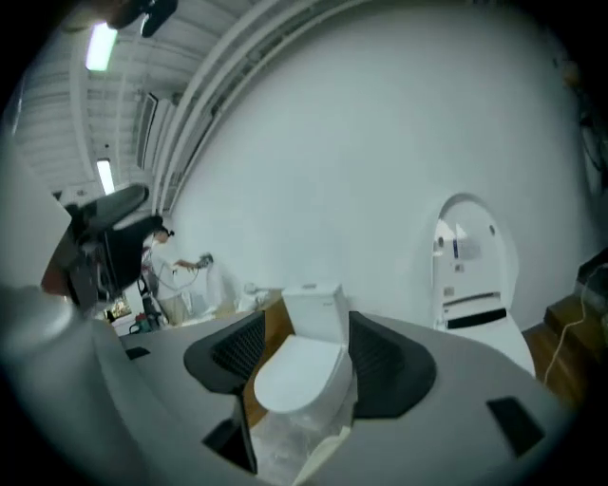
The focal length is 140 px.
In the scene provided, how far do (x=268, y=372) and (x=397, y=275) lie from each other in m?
0.832

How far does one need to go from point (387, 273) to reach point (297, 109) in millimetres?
1184

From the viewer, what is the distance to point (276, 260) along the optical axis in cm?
110.5

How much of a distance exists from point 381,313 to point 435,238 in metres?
0.519

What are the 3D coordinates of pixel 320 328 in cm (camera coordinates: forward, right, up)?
(73.4, 8.9, -48.9)

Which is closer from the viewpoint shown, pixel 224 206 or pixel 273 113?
pixel 273 113

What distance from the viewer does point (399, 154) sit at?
0.564 meters

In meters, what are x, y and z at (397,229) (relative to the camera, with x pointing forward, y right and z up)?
(0.643, 0.462, 0.064)

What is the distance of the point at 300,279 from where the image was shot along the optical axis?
39.94 inches

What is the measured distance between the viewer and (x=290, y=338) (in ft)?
2.607

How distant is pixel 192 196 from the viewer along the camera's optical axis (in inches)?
74.12

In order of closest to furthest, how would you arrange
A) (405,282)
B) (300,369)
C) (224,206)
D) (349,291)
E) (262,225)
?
(300,369)
(405,282)
(349,291)
(262,225)
(224,206)

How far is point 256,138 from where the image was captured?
1006 millimetres

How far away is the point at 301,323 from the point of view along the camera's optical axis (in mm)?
805

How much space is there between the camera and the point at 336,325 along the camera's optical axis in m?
0.677

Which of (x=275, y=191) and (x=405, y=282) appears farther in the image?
(x=275, y=191)

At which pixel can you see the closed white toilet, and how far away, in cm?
(299, 365), 57.3 cm

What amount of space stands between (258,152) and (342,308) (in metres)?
1.254
